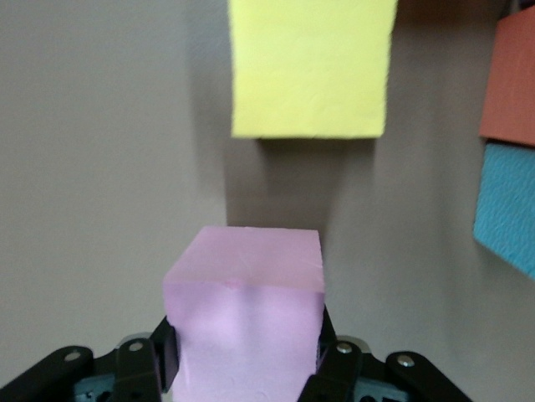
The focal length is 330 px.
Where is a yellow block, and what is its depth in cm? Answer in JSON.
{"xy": [311, 59], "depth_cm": 12.6}
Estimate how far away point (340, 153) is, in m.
0.195
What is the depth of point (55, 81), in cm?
19.5
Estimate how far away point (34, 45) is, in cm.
19.0
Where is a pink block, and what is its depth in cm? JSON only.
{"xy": [244, 291], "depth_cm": 11.7}
